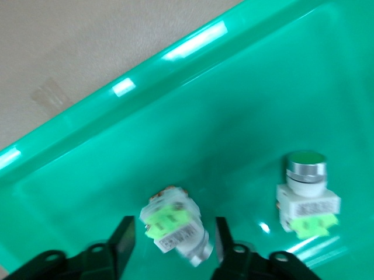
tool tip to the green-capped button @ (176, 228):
0.6 centimeters.
